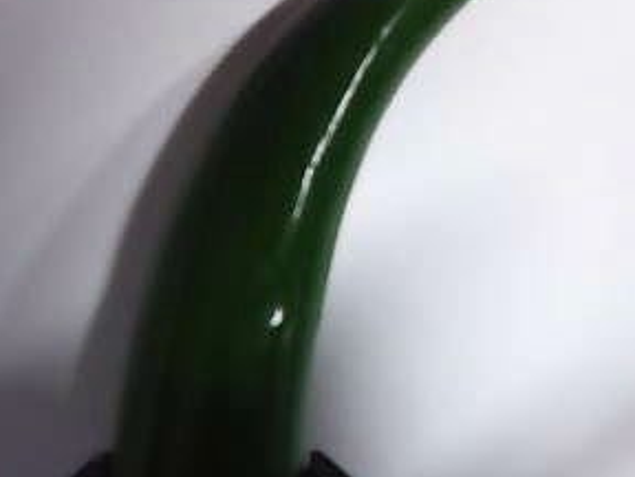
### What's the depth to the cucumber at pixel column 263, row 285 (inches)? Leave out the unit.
4.5

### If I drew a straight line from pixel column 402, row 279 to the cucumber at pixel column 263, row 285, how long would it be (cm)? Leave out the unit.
2.7

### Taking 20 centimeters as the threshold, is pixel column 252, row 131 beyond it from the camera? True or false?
False

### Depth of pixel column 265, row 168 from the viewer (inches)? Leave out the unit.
4.6

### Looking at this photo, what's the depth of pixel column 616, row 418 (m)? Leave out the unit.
0.144

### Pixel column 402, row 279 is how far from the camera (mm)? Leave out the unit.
136

